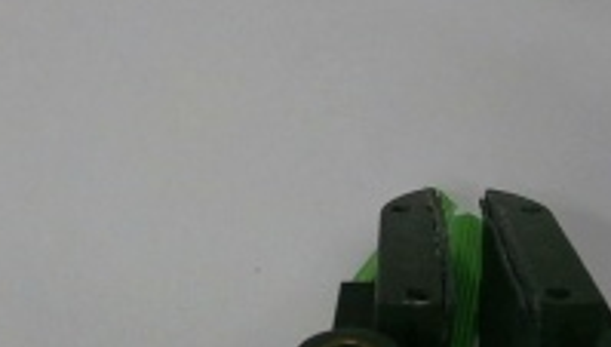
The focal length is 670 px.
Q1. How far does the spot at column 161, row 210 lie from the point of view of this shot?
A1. 13.4cm

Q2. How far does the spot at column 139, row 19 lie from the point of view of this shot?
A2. 16.2cm

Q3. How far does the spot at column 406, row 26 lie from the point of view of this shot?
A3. 14.1cm

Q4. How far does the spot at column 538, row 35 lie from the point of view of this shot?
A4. 13.1cm

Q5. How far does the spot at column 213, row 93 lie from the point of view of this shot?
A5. 14.5cm

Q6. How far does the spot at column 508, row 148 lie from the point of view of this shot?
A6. 12.0cm

